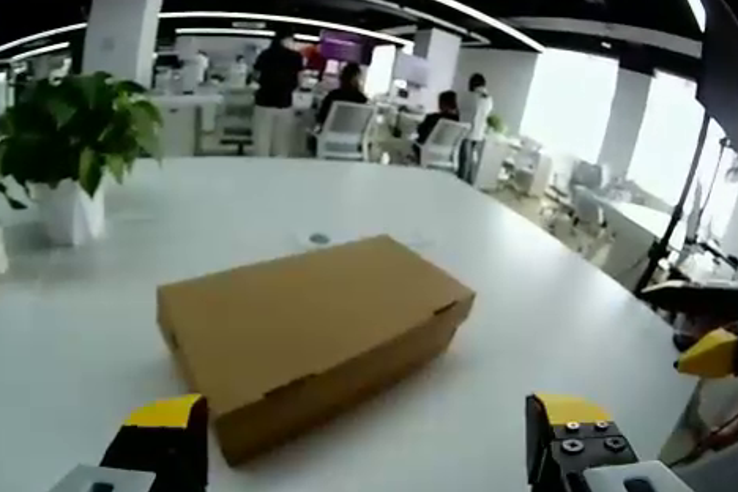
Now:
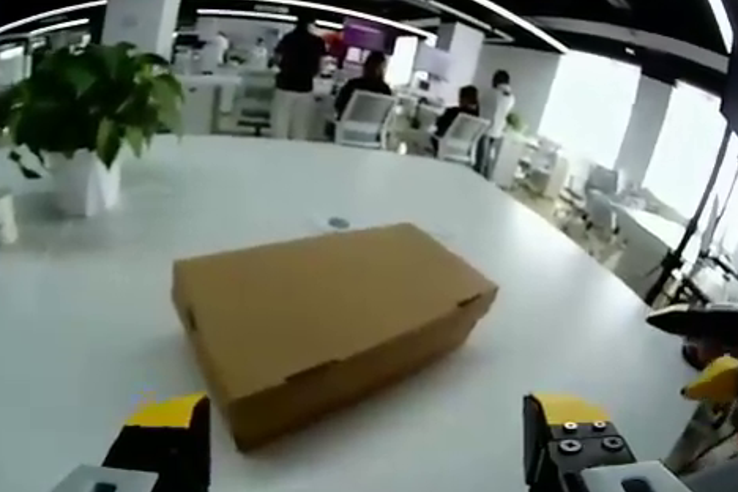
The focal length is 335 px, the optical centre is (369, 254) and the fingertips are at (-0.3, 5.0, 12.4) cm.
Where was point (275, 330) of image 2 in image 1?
[254, 347]
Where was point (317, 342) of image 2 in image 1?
[298, 356]
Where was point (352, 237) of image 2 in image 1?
[331, 252]
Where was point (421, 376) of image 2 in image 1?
[401, 386]
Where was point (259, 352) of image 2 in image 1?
[239, 369]
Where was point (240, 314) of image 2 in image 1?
[221, 334]
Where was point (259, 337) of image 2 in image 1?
[239, 355]
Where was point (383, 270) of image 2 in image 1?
[361, 283]
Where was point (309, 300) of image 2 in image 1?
[288, 317]
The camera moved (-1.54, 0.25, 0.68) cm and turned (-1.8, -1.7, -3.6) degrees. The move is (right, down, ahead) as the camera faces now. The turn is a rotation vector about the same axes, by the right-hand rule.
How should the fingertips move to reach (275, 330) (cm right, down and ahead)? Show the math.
In image 1: (254, 347)
Lens distortion: too large to triangulate
Estimated depth ≈ 23.3 cm
Right of the camera ≈ -6.9 cm
Down from the camera ≈ 5.5 cm
Offset = (right, down, depth) - fingertips = (-6.9, 5.5, 23.3) - (-0.3, 5.0, 12.4) = (-6.6, 0.5, 10.9) cm
Between the fingers? no
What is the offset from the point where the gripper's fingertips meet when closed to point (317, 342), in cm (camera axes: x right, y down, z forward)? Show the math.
In image 1: (298, 356)
Lens distortion: too large to triangulate
Estimated depth ≈ 23.2 cm
Right of the camera ≈ -3.7 cm
Down from the camera ≈ 6.4 cm
Offset = (right, down, depth) - fingertips = (-3.7, 6.4, 23.2) - (-0.3, 5.0, 12.4) = (-3.4, 1.4, 10.8) cm
Between the fingers? no
